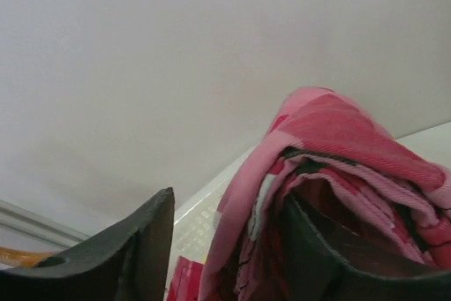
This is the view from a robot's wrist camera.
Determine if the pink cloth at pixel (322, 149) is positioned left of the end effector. no
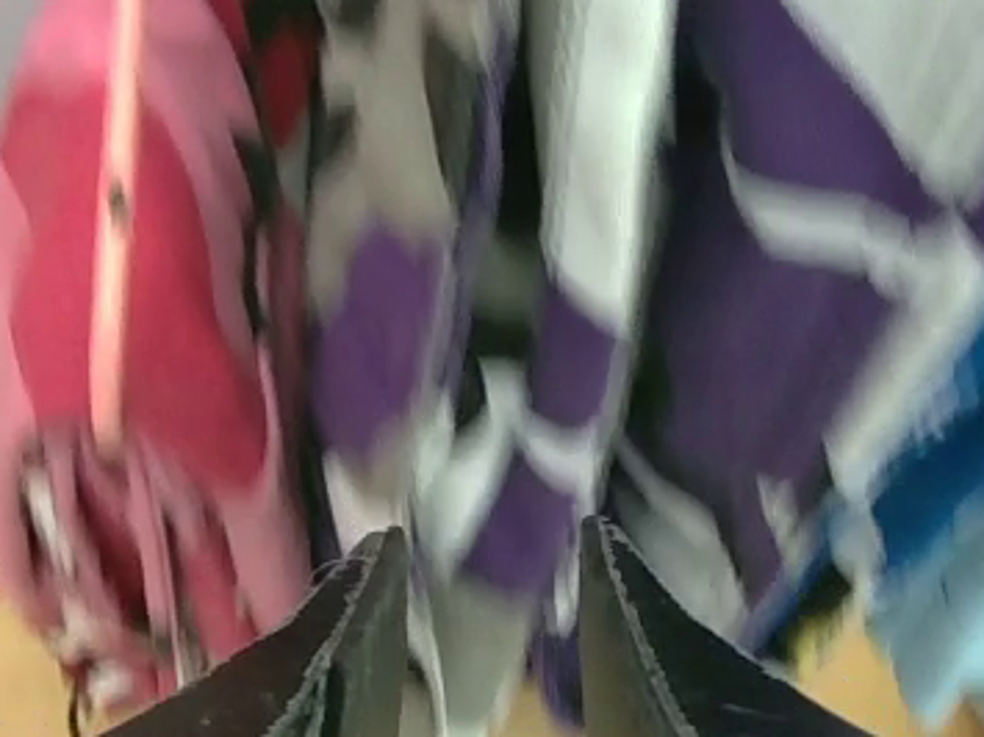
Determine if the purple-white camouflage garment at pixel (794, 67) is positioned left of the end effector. no
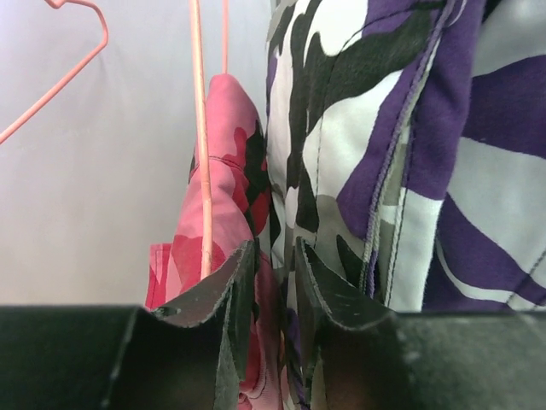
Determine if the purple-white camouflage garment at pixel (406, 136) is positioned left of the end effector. no
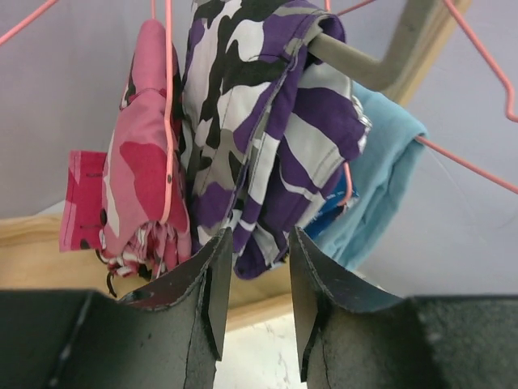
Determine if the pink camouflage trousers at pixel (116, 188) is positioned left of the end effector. yes
